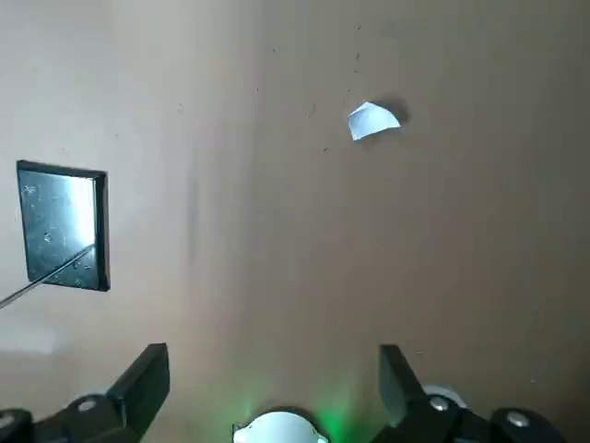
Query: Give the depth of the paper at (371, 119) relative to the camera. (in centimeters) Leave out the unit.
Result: 51.4
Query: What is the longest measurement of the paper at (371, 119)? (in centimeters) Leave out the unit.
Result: 6.1
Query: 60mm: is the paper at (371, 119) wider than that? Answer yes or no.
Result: No
